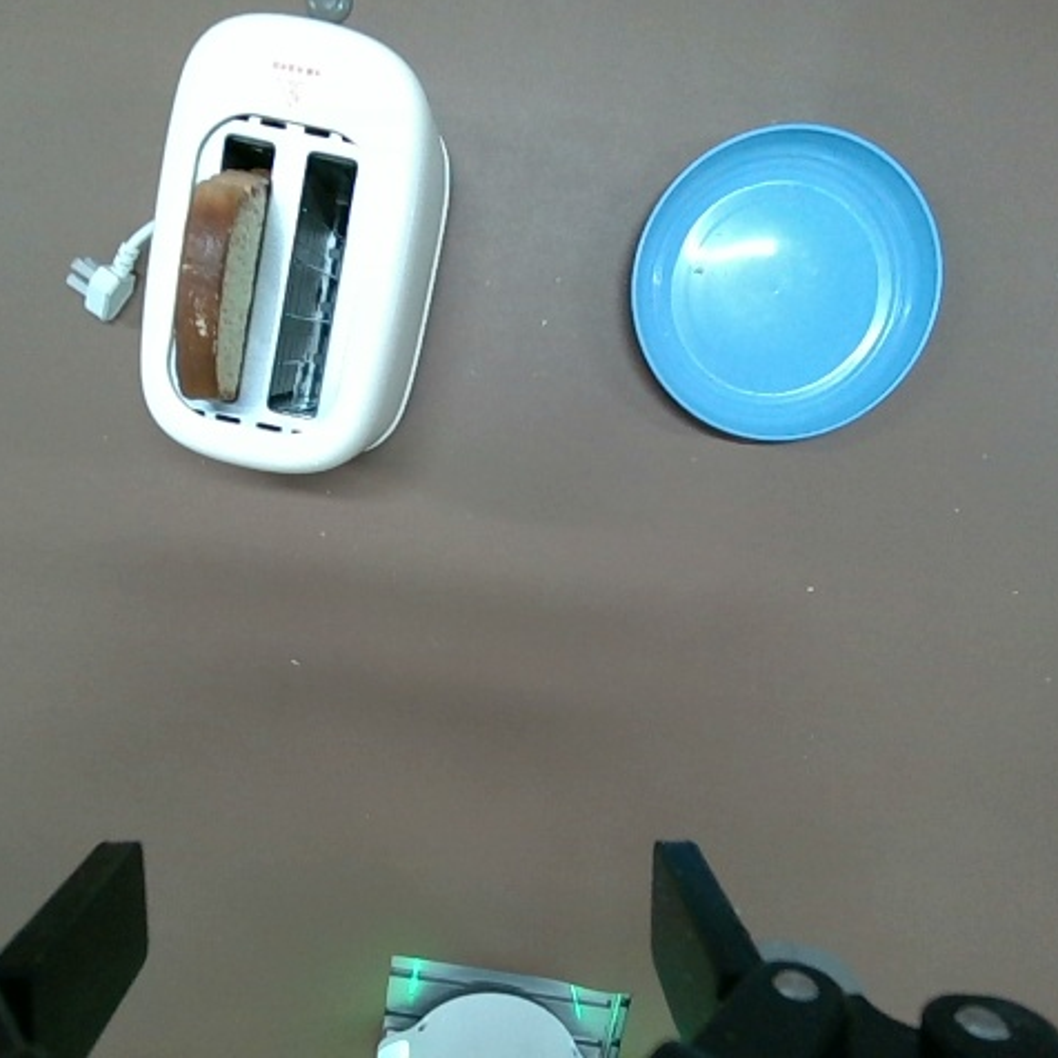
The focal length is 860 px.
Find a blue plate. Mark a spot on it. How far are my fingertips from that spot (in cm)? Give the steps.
Where the fingertips would meet: pixel (402, 859), depth ≈ 16.4 cm
Blue plate: pixel (787, 274), depth ≈ 56.7 cm
Forward = object depth - fingertip depth = 56.7 - 16.4 = 40.3 cm
Right of the fingertips ≈ 23.0 cm
Down from the fingertips ≈ -23.4 cm
Distance = √(forward² + right² + down²) = √(40.3² + 23.0² + (-23.4)²) = 52.0 cm
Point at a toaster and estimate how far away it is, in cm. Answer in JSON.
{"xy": [298, 101], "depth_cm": 41.1}
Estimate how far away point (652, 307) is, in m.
0.568
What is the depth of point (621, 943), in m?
0.684
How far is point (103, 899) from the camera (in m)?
0.133
